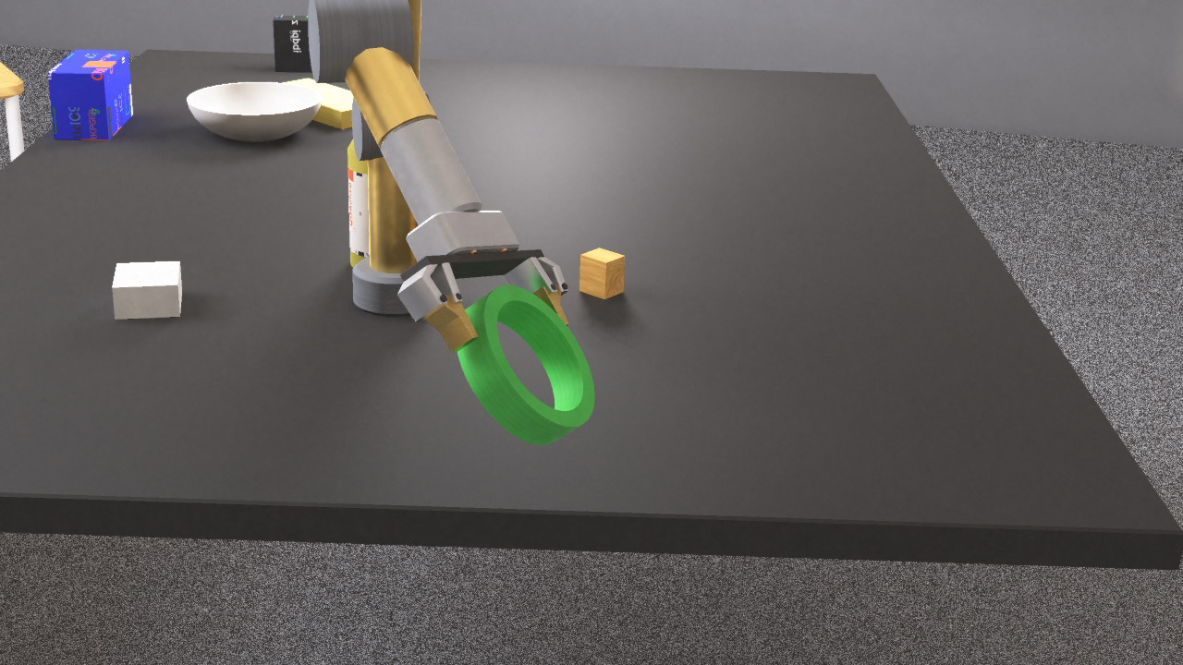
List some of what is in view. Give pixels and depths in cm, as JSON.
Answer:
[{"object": "block", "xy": [147, 290], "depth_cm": 133.0}]

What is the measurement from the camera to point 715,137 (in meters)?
1.922

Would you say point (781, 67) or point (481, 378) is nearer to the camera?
point (481, 378)

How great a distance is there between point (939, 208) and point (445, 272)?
88.3cm

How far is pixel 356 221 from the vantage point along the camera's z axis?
4.736ft

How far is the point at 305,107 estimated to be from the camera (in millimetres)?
1819

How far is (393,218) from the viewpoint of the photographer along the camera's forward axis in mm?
1339

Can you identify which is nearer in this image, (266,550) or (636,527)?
(636,527)

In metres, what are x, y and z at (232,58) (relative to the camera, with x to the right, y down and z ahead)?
(-0.494, -0.377, 2.217)

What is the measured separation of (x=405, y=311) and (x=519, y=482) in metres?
0.311

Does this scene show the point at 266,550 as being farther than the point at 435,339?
Yes

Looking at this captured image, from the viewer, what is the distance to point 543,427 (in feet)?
3.106

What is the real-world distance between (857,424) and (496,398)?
0.362 meters

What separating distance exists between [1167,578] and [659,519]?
1.684m

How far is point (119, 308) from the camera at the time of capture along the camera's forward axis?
52.40 inches

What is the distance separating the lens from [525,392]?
937 mm

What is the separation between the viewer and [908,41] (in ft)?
16.066

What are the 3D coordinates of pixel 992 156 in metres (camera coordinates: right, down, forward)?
(1.164, -0.512, 4.683)
